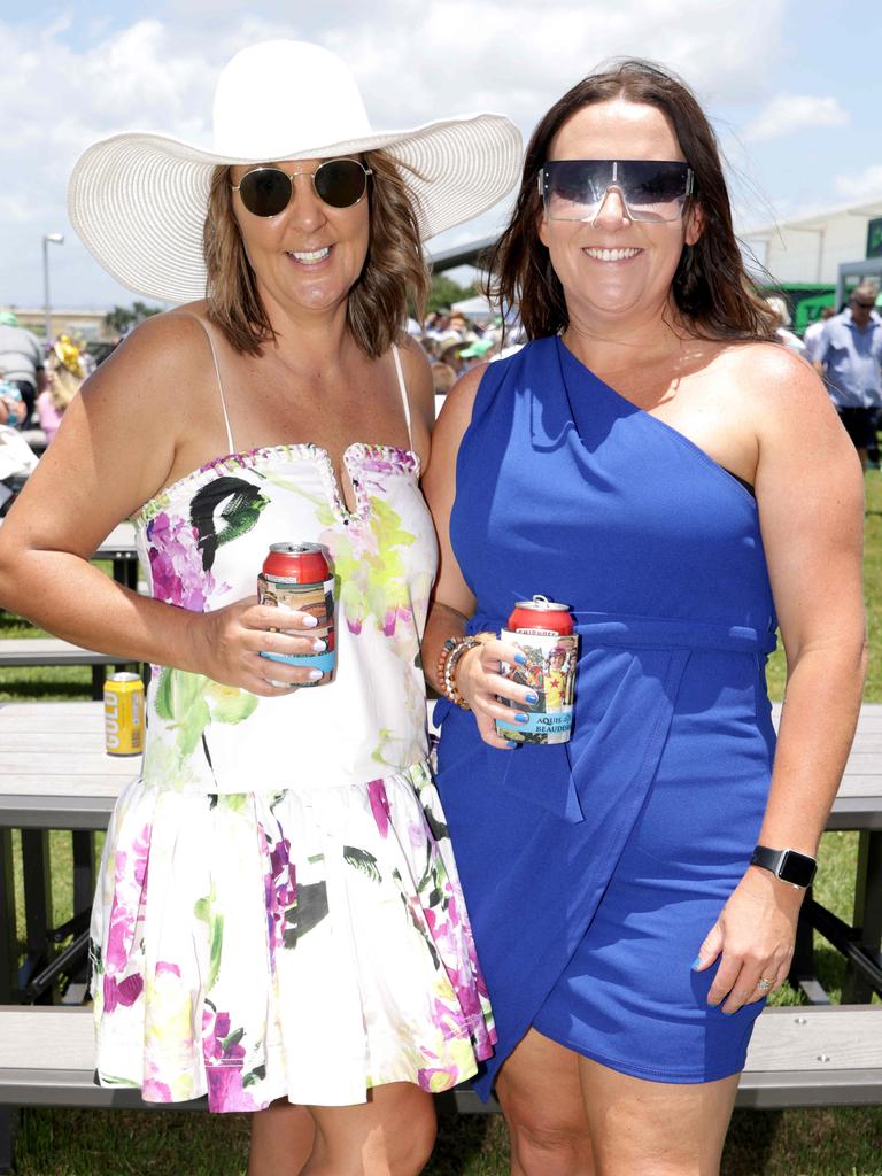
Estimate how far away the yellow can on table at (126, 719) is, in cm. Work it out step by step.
Edges: (123, 671), (123, 756)
Real size ≈ 23.5 cm
Apparent size = 756 - 671 = 85 px
Focal length ≈ 1210 px
Distance from the camera = focal length · real size / apparent size = 1210 · 23.5 / 85 = 334.5 cm
